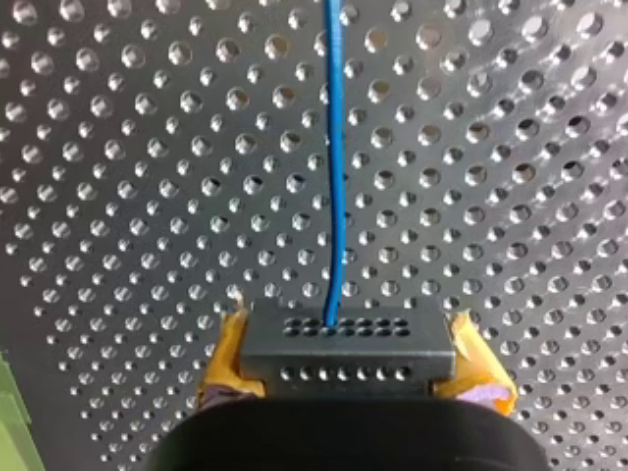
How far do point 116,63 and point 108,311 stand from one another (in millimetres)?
137

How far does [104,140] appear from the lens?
27.0 centimetres

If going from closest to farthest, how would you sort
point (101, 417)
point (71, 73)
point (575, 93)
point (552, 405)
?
point (575, 93) < point (71, 73) < point (552, 405) < point (101, 417)

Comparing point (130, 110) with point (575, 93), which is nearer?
point (575, 93)

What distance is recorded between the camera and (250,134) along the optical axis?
0.260 m

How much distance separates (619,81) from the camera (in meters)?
0.230

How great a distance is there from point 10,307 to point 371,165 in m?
0.213

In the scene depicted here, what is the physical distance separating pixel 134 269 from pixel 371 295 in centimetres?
12.2

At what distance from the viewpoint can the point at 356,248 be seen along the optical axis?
28.4 cm

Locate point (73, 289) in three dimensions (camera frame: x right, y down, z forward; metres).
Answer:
(-0.126, 0.029, 0.317)

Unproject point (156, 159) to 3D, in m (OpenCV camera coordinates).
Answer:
(-0.071, -0.034, 0.272)

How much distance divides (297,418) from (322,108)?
18.7 cm

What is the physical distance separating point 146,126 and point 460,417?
0.218 m

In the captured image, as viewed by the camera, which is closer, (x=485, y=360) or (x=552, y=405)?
(x=485, y=360)

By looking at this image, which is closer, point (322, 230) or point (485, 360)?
point (485, 360)

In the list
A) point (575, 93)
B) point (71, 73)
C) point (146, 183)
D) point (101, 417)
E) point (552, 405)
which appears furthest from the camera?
point (101, 417)

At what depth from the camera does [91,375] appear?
350 millimetres

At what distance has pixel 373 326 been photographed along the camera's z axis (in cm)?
12.0

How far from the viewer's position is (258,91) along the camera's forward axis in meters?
0.250

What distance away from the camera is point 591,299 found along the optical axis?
28.3cm

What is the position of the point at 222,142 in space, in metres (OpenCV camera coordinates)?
(-0.040, -0.041, 0.264)

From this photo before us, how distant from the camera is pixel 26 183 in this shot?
0.287 meters

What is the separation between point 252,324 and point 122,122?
0.171 m
